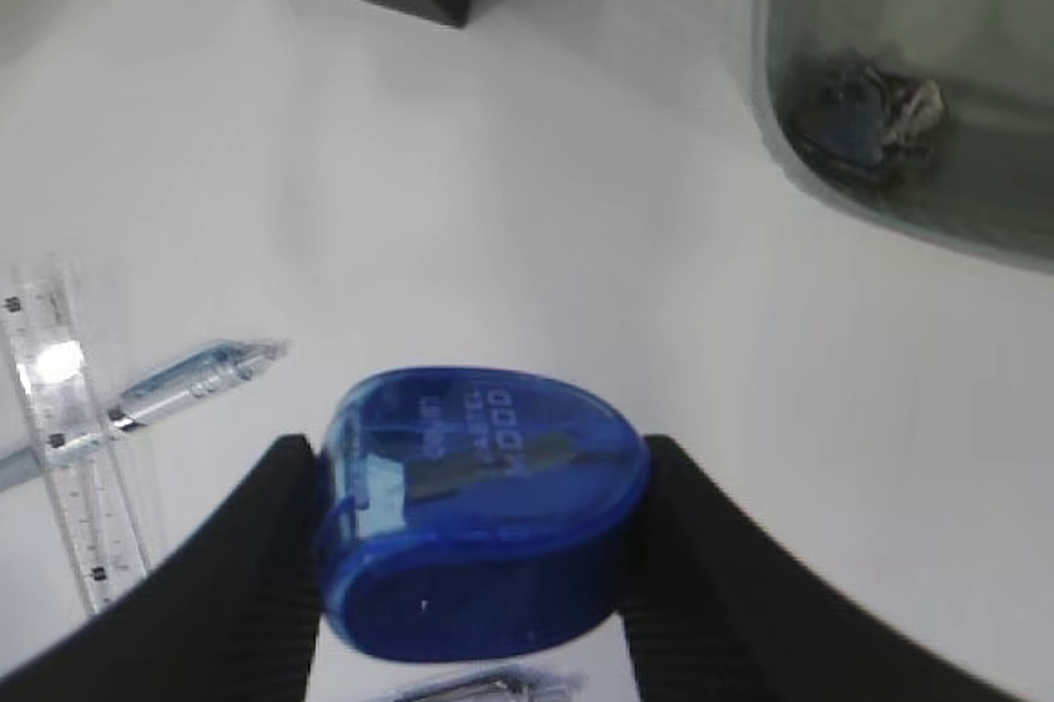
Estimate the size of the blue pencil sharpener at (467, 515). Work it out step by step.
Physical size ≈ 3.3 cm
Edge pixels: (328, 510), (625, 522)
Size in the image = √((625 - 328)² + (522 - 510)²) = 297 px
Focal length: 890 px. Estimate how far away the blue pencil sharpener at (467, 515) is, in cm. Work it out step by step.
Depth = focal length × physical size / size in the image = 890 × 3.3 / 297 = 9.9 cm
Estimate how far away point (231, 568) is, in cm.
8.5
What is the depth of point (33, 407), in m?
0.33
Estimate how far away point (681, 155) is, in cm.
28.3
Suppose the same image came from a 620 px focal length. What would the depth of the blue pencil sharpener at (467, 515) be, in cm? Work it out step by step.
Depth = focal length × physical size / size in the image = 620 × 3.3 / 297 = 6.9 cm
